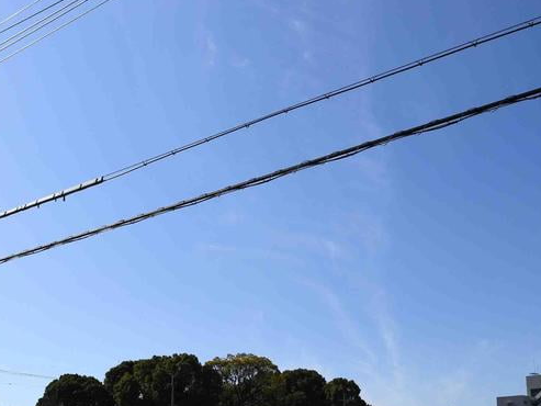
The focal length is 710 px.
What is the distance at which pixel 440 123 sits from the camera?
8.19 meters

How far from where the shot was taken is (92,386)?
7937 cm

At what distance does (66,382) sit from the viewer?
7975cm

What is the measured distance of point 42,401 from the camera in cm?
8081
